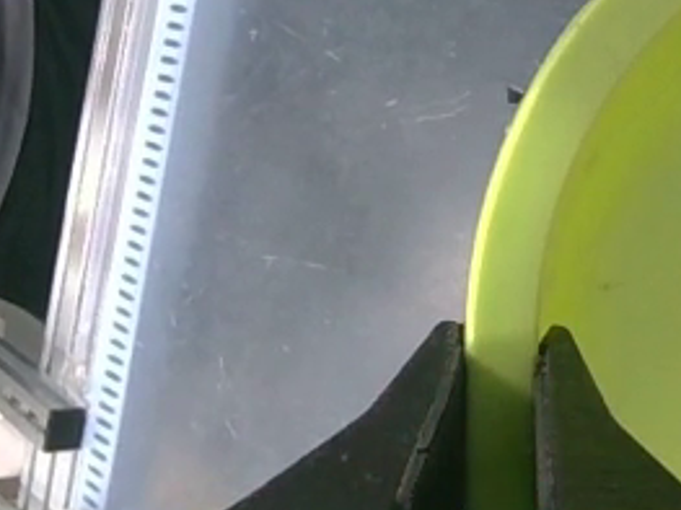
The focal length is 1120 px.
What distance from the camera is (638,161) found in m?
0.156

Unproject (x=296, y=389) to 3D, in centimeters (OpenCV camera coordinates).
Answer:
(-2.0, 7.2, 61.8)

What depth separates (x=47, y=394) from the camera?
0.829m

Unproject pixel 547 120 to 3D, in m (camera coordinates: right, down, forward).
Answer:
(0.025, -0.016, 0.129)

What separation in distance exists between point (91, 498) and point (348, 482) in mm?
725

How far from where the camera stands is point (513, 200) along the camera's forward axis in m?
0.130

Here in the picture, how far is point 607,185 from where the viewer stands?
152 millimetres

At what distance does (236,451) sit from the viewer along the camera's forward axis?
2.168ft

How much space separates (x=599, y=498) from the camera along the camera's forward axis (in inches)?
3.38

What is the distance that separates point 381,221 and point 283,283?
8.8cm

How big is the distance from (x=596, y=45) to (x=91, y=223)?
70.8 cm

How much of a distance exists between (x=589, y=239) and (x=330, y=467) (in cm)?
7.0

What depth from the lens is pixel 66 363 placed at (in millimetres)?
831

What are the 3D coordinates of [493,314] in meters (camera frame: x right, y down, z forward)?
(0.018, 0.007, 0.131)

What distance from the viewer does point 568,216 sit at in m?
0.139

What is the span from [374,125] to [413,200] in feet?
0.163

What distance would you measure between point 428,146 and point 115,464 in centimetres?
35.0

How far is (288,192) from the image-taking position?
63.1 cm
